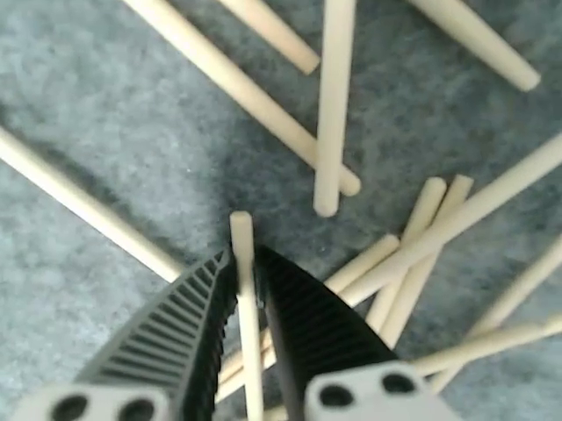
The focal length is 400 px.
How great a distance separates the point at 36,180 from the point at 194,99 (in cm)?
4.5

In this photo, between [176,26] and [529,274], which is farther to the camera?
[529,274]

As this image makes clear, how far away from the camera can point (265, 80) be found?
9.3 centimetres

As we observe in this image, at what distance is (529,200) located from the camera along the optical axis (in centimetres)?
10.7

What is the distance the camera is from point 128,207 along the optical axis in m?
0.108

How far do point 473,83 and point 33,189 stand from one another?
0.364ft

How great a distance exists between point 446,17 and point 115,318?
0.123 meters

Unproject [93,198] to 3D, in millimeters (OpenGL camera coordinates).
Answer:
(-47, 2, -106)

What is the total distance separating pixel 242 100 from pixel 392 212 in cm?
5.0

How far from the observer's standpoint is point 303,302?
0.094m

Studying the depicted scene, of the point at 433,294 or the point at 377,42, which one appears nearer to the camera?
the point at 377,42

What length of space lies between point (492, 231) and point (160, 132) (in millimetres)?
93

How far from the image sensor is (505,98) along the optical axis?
0.094 metres

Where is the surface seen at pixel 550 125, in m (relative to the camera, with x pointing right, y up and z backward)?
(0.067, 0.020, -0.097)

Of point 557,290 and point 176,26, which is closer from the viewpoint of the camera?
point 176,26

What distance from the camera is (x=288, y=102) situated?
0.094m

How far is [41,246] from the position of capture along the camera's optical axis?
0.113 metres

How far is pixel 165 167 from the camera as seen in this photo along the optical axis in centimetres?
10.1

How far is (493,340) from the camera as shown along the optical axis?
0.421 ft

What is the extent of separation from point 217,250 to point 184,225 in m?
0.012

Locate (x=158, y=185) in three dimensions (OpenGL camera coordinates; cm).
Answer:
(-3.0, 0.5, -10.4)
